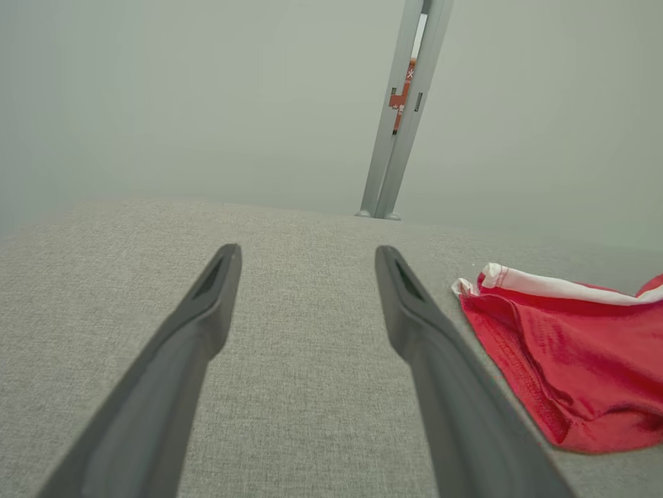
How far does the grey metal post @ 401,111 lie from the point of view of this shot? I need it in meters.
About 0.670 meters.

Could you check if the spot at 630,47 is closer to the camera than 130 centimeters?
yes

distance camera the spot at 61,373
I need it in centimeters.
19.4 centimeters, roughly.

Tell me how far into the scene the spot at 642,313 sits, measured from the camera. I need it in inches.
11.1 inches.

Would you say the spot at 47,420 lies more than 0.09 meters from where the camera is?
yes

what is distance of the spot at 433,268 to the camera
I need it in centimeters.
35.4 centimeters, roughly.

